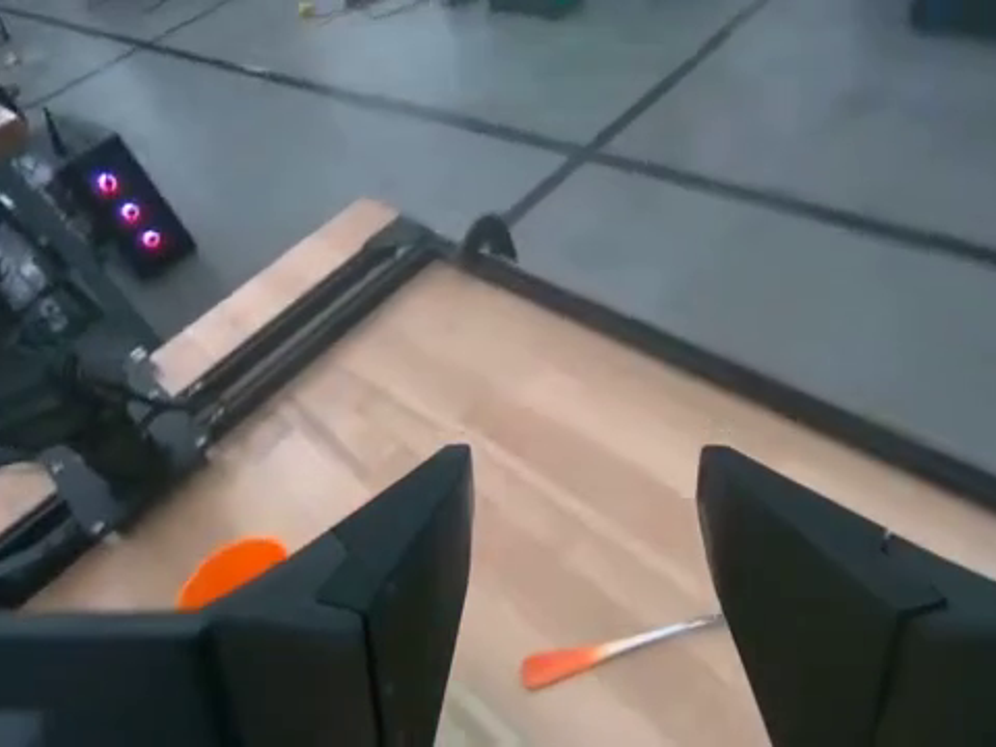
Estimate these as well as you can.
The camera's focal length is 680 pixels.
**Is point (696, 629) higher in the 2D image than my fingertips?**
No

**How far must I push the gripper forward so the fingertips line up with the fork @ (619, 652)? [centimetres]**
24.8 cm

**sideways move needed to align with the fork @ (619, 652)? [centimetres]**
Right by 4.7 cm

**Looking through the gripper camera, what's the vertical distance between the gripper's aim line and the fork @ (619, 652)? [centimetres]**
Down by 26.9 cm

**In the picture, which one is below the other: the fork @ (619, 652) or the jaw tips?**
The fork @ (619, 652)

